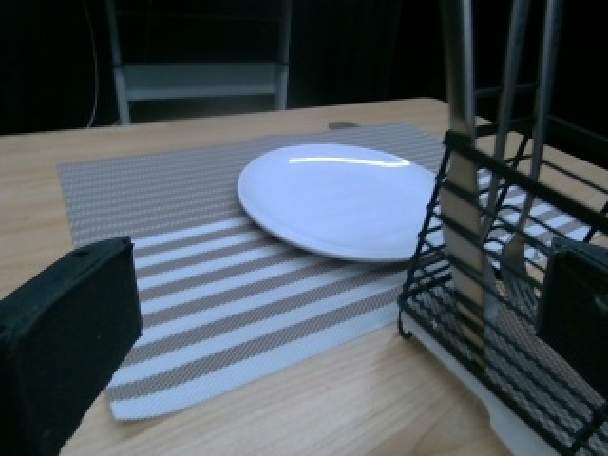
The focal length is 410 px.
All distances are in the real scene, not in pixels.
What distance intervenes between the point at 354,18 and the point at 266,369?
7.865 ft

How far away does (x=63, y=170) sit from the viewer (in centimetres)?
38.3

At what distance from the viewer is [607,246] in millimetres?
375

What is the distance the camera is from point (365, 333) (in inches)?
10.09

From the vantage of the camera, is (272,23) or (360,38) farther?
(360,38)

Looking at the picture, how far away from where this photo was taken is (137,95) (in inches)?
66.75

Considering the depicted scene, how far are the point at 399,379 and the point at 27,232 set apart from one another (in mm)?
281

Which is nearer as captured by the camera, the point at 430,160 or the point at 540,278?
the point at 540,278

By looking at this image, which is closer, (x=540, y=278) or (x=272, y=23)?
(x=540, y=278)

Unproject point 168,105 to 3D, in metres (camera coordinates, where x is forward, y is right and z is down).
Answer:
(2.064, -0.685, -0.618)

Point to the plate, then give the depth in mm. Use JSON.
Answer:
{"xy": [331, 194], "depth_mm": 387}

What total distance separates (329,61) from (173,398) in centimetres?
237.6

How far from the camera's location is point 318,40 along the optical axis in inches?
88.08

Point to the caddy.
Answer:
(559, 247)

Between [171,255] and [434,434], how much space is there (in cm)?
20.2

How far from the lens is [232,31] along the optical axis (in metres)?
1.922

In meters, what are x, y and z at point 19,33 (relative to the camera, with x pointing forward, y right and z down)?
(1.589, -1.116, -0.765)

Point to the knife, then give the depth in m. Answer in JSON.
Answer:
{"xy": [460, 190], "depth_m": 0.188}

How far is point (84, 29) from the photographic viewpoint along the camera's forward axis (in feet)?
5.491

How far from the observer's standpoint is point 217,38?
1.911 meters
